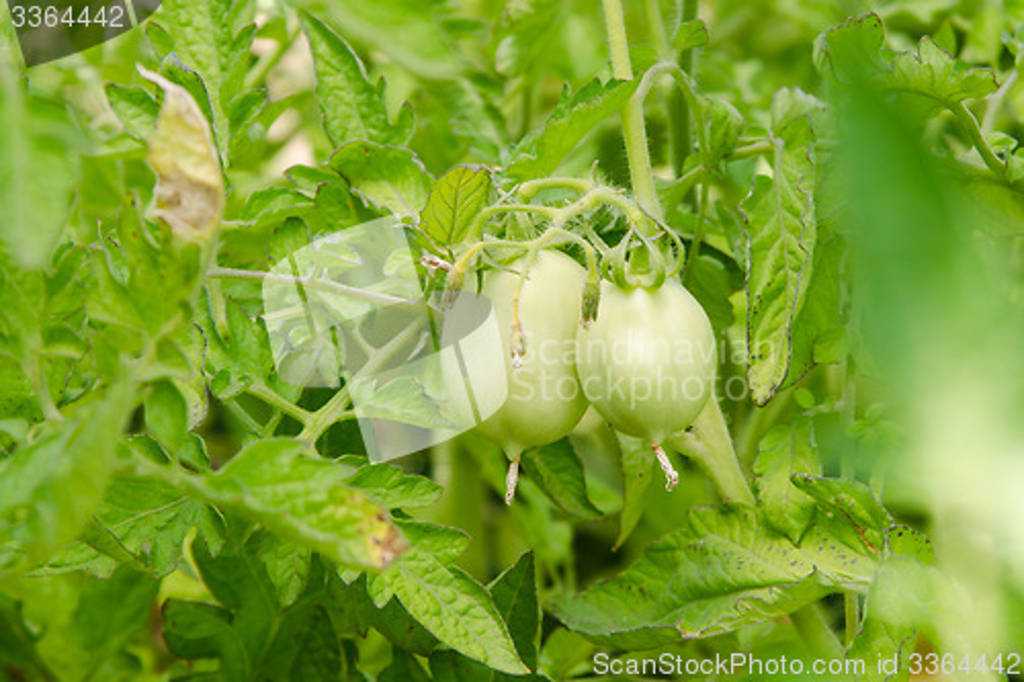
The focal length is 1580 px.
Input: Range to the light green leaf at column 707, row 582?
Output: Around 488 mm.
Input: Let me know the depth of the tomato cluster.
Output: Its depth is about 446 mm.
Input: What's the distance from my viewpoint to the tomato leaf at column 779, row 254?
Output: It's roughly 474 mm from the lens.
Input: Which is closer: the green tomato at column 539, row 359, pixel column 744, row 431?
Output: The green tomato at column 539, row 359 is nearer.
Input: What's the z-distance of pixel column 310, row 320 from the camera?
Output: Roughly 485 mm.
Input: Where along the depth axis is pixel column 666, row 322, counting from the camera?
Output: 443 mm.
Input: Could you estimate how far pixel column 281, row 322 is from the camera?
Output: It's 482 mm away.
